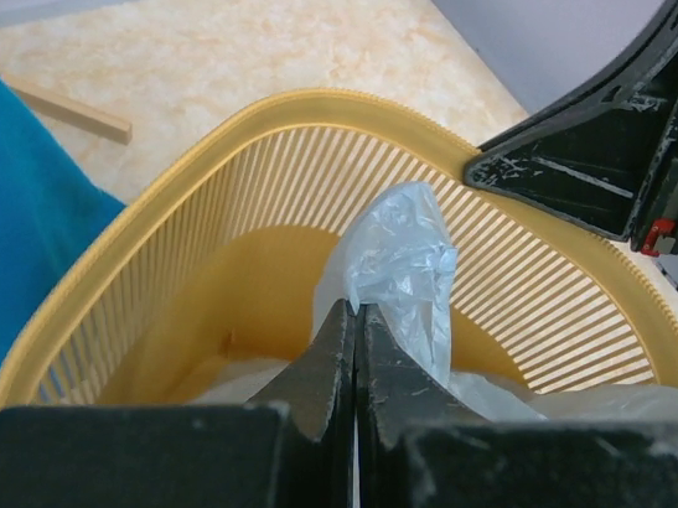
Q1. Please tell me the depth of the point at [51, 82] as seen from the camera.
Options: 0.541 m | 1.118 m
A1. 0.541 m

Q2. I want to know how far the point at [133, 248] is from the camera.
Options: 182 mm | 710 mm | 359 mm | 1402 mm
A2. 182 mm

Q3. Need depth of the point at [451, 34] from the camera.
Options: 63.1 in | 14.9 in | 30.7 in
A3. 30.7 in

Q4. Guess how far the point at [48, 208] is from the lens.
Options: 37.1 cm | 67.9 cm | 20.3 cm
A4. 20.3 cm

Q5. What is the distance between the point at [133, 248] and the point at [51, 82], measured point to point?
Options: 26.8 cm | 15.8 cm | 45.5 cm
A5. 45.5 cm

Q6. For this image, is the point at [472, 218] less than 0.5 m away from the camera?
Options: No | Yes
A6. Yes

